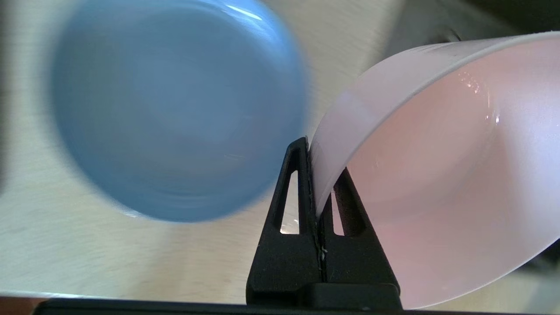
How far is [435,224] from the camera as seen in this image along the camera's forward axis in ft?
0.602

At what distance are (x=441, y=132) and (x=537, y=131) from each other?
4.5 cm

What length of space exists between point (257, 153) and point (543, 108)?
0.200m

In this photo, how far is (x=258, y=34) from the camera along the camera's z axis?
24.5 centimetres

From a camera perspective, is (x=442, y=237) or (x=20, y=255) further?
(x=20, y=255)

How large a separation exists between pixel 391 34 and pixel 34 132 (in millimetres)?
333

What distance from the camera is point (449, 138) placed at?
0.537 ft

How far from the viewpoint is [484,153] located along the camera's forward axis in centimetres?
16.8

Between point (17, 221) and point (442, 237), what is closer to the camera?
point (442, 237)

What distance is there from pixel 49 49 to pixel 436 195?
30.1 centimetres

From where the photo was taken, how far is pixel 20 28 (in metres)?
0.209

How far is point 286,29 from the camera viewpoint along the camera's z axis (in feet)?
0.817

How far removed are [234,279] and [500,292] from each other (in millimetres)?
475

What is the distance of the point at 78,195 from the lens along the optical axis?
26.5 centimetres

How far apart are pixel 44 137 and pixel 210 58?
0.511 feet

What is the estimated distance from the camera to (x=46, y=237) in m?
0.269

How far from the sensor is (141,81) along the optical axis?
0.780ft

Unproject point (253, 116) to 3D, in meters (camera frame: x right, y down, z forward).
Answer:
(-0.025, -0.041, 0.261)

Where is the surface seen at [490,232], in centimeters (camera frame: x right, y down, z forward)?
(12.7, 4.2, 17.0)

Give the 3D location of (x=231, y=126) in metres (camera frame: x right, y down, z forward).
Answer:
(-0.045, -0.032, 0.258)
